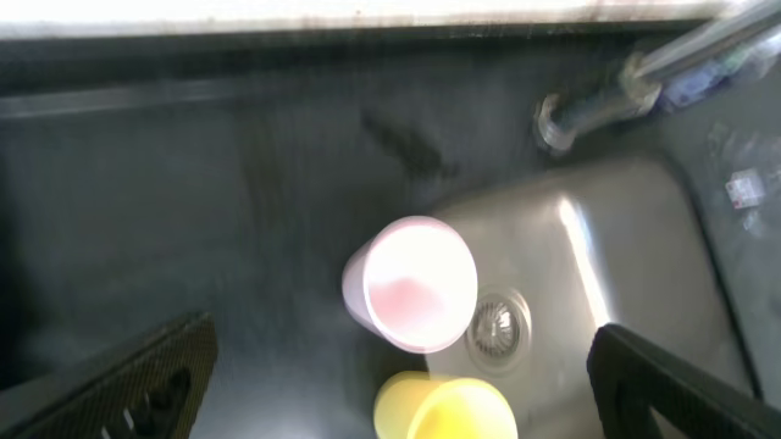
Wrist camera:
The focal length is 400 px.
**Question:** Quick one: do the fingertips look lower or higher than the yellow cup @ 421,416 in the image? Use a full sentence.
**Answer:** In the image, the fingertips appear higher than the yellow cup @ 421,416.

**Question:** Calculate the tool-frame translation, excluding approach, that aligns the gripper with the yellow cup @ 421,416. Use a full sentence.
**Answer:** The gripper should go 0.017 metres to the right and 0.125 metres down.

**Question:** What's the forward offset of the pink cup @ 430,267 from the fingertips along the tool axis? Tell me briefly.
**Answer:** 0.157 metres.

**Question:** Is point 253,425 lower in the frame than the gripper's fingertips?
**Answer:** Yes.

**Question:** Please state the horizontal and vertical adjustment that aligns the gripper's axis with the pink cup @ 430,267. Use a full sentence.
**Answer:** The gripper should go 0.022 metres to the right and 0.074 metres down.

